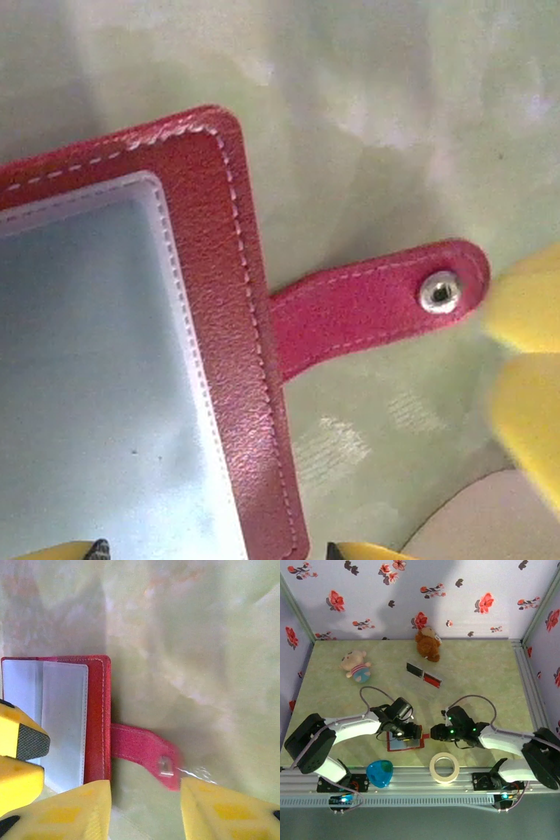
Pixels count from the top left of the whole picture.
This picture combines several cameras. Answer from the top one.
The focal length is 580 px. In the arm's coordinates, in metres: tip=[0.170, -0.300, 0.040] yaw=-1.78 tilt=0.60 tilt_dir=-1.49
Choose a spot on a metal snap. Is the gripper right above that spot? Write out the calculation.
Metal snap: at (441, 290)
Going straight down, the gripper lands at: (168, 486)
Gap right in the image ≈ 0.068 m
Gap up in the image ≈ 0.030 m
Image right, in the arm's axes = (cos(yaw), sin(yaw)) = (cos(-1.78), sin(-1.78)) = (-0.208, -0.978)
Image up, in the arm's axes = (-sin(yaw), cos(yaw)) = (0.978, -0.208)
Move = gap right × image right + gap up × image up = 0.068 × (-0.208, -0.978) + 0.030 × (0.978, -0.208) = (0.015, -0.073) m
New position = tip + move = (0.170, -0.300) + (0.015, -0.073) = (0.185, -0.373) m
Length of the move = √(0.015² + (-0.073)²) = 0.075 m
Lined up (within 0.02 m)? 0.075 ≥ 0.02, so no
